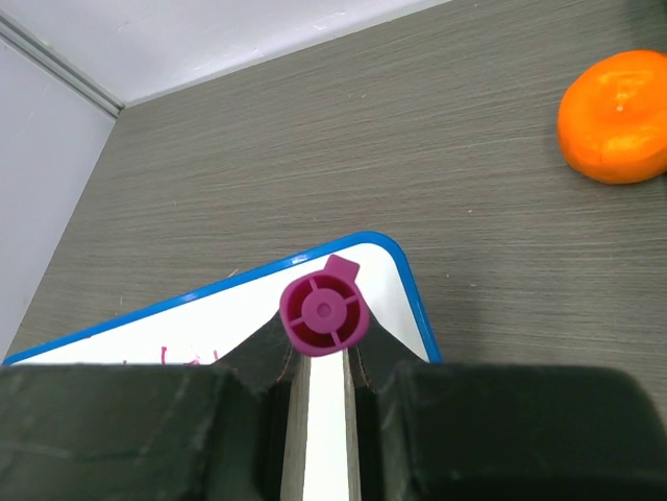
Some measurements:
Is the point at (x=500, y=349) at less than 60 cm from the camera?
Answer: yes
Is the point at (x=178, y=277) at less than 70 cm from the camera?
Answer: yes
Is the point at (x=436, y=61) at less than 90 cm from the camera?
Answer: yes
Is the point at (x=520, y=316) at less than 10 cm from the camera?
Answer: no
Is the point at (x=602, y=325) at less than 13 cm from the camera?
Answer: no
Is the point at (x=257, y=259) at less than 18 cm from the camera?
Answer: no
